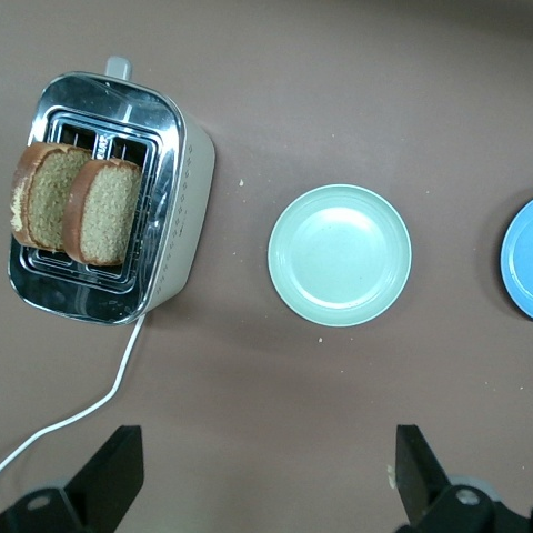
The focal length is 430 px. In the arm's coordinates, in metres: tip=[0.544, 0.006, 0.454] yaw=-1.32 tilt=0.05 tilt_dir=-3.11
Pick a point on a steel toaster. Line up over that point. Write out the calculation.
Steel toaster: at (108, 116)
Going straight down, the gripper lands at: (295, 269)
Error right in the picture ≈ -0.176 m
Error up in the picture ≈ 0.181 m
Picture right, in the arm's axes = (cos(yaw), sin(yaw)) = (cos(-1.32), sin(-1.32)) = (0.248, -0.969)
Picture up, in the arm's axes = (-sin(yaw), cos(yaw)) = (0.969, 0.248)
Move = error right × picture right + error up × picture up = -0.176 × (0.248, -0.969) + 0.181 × (0.969, 0.248) = (0.132, 0.215) m
Target = tip + move = (0.544, 0.006) + (0.132, 0.215) = (0.676, 0.221) m
Length of the move = √(0.132² + 0.215²) = 0.252 m
Lined up already (within 0.02 m)? 0.252 ≥ 0.02, so no
